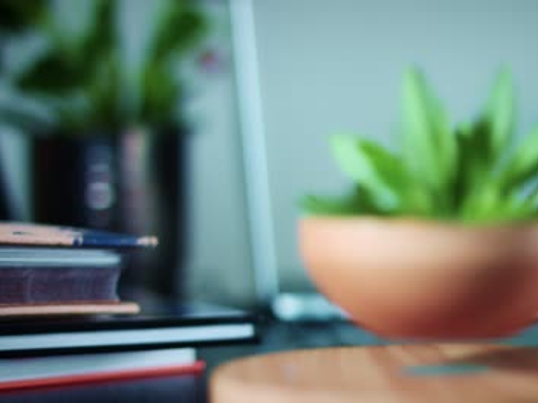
- more remote of the levitating plant pot near (453, 223) and the black plant pot near (118, 194): The black plant pot
- distance from camera to the green leaf near (427, 135): 0.586 m
- nearer the camera, the terracotta bowl near (444, 272) or the surface at (142, 164): The terracotta bowl near (444, 272)
- Euclidean the levitating plant pot near (453, 223)–the terracotta bowl near (444, 272): 0.022 m
- viewer distance to the surface at (178, 238): 1.148 m
- the surface at (35, 103) observed depth: 1.210 m
